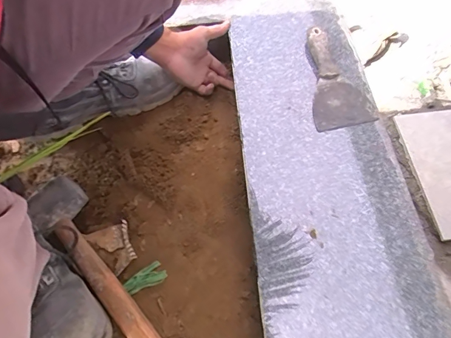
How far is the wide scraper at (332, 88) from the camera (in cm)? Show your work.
Edges: (317, 25), (339, 128)
Real size ~ 16.5 cm
Size in the image = sqrt((339 - 317)**2 + (128 - 25)**2) = 105 px
Focal length ~ 370 px
Depth = focal length * real size / size in the image = 370 * 16.5 / 105 = 58.1 cm
